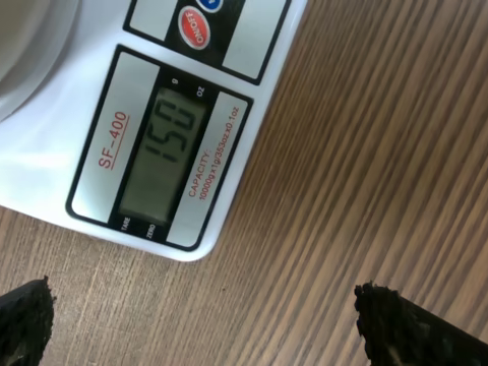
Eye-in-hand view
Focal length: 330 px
jaw alignment to the scale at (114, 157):
Left by 3.7cm / up by 2.6cm
claw tip to the display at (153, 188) distance:
5.4cm
the scale depth along approach from the gripper tips:
4.8cm
